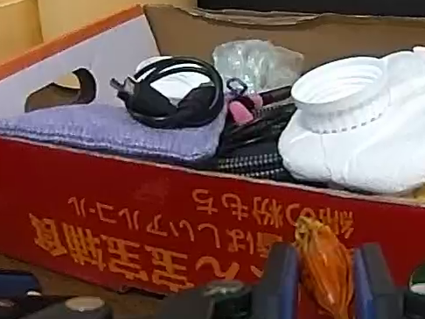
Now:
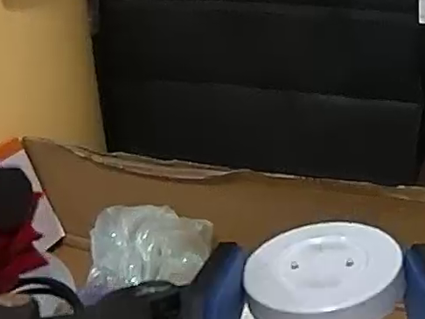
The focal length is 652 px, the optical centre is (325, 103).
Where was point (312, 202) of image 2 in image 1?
[380, 35]
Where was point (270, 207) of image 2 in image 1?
[348, 42]
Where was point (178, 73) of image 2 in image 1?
out of view
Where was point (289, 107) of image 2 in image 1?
out of view
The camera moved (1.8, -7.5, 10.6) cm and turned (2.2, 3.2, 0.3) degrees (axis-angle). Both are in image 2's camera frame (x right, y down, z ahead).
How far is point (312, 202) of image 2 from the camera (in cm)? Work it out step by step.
Same point in image 1: (380, 35)
Lens distortion: small
Without the rotation = (380, 35) rotated by (-2.2, -3.2, -0.3) degrees = (343, 60)
Disparity in y = 60 - 202 = -142 px
Pixels from centre = 60 - 103 = -43 px
Depth = (focal length · move down - pixels from centre · move ahead) / disparity = (652 · (-7.5) - (-43) · 10.6) / (-142) = (-4890 - (-455.8)) / (-142) = -4434.2 / (-142) = 31.2 cm
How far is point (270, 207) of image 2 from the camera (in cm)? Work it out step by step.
Same point in image 1: (348, 42)
Lens distortion: small
Without the rotation = (348, 42) rotated by (-2.2, -3.2, -0.3) degrees = (311, 67)
Disparity in y = 67 - 207 = -140 px
Pixels from centre = 67 - 103 = -36 px
Depth = (focal length · move down - pixels from centre · move ahead) / disparity = (652 · (-7.5) - (-36) · 10.6) / (-140) = (-4890 - (-381.6)) / (-140) = -4508.4 / (-140) = 32.2 cm
